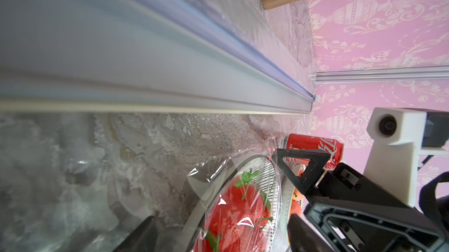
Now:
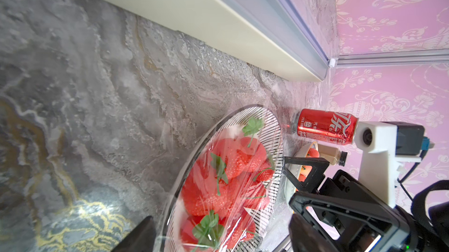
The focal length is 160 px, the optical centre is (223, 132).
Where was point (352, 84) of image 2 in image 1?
[330, 99]
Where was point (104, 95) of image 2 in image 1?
[67, 213]
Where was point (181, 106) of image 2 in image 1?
[167, 183]
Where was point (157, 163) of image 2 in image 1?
out of view
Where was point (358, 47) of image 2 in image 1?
[333, 66]
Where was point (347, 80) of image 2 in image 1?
[325, 95]
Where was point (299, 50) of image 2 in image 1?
[290, 104]
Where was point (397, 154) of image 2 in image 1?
moved
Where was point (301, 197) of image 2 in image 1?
moved
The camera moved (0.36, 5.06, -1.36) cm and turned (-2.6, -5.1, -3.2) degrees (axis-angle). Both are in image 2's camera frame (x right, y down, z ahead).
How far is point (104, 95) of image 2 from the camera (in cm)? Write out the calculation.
Match in image 1: (67, 213)
Lens distortion: small, but non-square pixels can throw off triangulation
Depth by eye ≈ 9.9 cm
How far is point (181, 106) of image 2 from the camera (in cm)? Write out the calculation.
Match in image 1: (167, 183)
Lens distortion: small
Corrected for the turn = (167, 183) rotated by (2.6, 5.1, 3.2) degrees = (181, 171)
Shift in y = 171 − 106 = 65 px
Pixels from centre = 171 − 132 = 39 px
Depth = (focal length × move down − pixels from centre × move ahead) / shift = (160 × 5.06 − 39 × (-1.36)) / 65 = (809.6 − (-53.04)) / 65 = 862.64 / 65 = 13.3 cm
